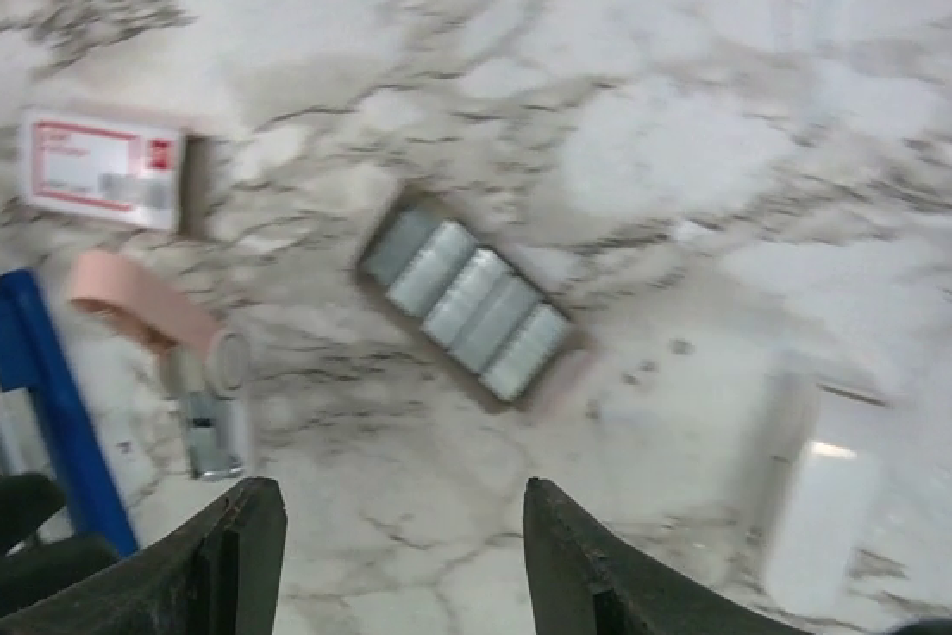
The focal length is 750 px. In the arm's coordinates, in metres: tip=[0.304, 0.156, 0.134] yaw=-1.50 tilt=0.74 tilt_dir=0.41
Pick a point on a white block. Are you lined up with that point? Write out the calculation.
White block: pixel (821, 497)
Where the gripper would land, going straight down: (510, 395)
Gap right in the image ~ 0.093 m
Gap up in the image ~ -0.021 m
Image right, in the arm's axes = (cos(yaw), sin(yaw)) = (cos(-1.50), sin(-1.50)) = (0.071, -0.997)
Image up, in the arm's axes = (-sin(yaw), cos(yaw)) = (0.997, 0.071)
Move = gap right * image right + gap up * image up = 0.093 * (0.071, -0.997) + (-0.021) * (0.997, 0.071) = (-0.014, -0.094) m
New position = tip + move = (0.304, 0.156) + (-0.014, -0.094) = (0.290, 0.062) m
Distance to move = sqrt((-0.014)**2 + (-0.094)**2) = 0.095 m
Lined up (within 0.02 m)? 0.095 >= 0.02, so no
